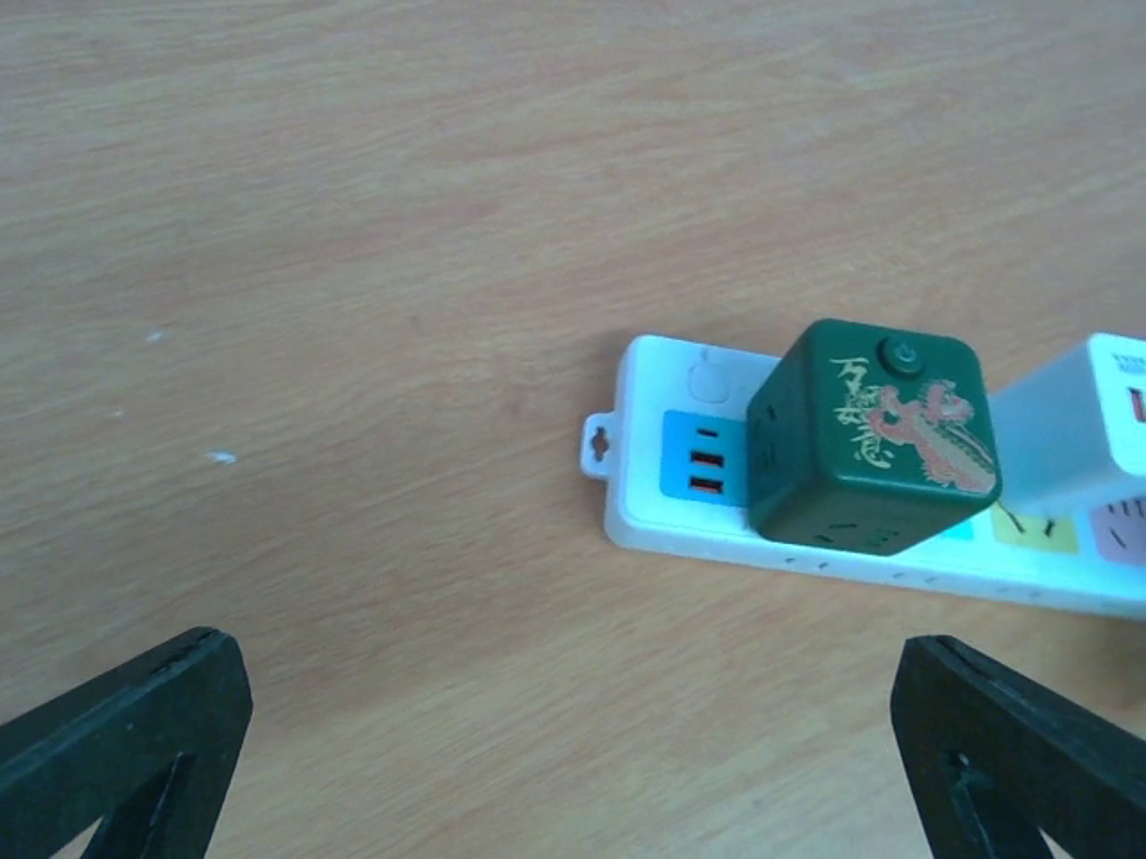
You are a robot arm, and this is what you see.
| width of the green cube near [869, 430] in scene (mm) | 75 |
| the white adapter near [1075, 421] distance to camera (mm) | 221 |
